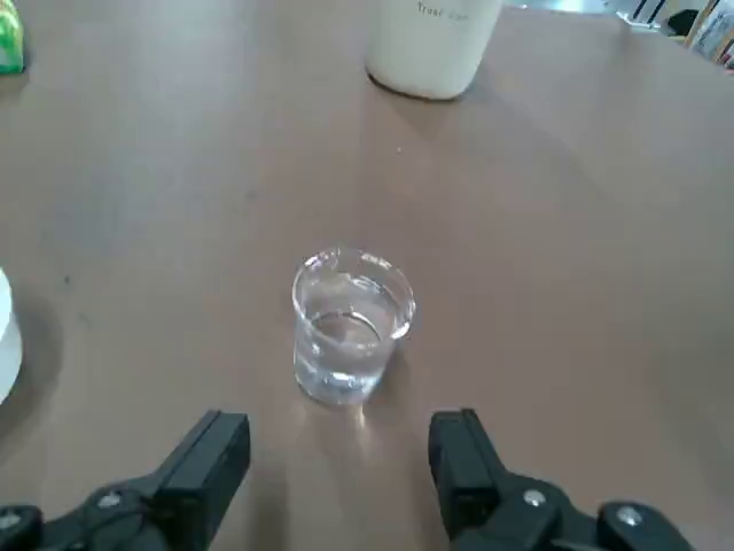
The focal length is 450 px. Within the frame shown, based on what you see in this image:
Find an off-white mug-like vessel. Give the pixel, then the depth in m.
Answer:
(434, 39), 0.430 m

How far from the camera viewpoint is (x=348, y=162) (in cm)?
39.4

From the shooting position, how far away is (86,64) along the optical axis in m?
0.42

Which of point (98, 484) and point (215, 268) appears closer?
point (98, 484)

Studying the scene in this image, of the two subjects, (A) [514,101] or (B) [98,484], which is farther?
(A) [514,101]

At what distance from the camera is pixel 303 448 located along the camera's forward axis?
9.16 inches

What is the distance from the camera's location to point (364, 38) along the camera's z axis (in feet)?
1.85

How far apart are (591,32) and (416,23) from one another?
48.1cm

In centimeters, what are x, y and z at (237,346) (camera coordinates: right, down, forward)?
(-7.9, 3.9, 26.3)

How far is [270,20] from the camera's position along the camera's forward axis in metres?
0.55

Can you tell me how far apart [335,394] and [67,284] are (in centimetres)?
17.9

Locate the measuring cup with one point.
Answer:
[350, 328]

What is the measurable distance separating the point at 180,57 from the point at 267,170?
0.20 meters

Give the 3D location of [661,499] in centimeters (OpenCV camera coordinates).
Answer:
(16.4, 12.4, 24.8)

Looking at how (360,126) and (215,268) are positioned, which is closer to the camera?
(215,268)

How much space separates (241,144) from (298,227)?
11.1cm

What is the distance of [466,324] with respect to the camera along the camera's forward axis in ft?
0.99

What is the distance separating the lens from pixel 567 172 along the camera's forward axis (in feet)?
1.47

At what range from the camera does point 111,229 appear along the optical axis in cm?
30.2
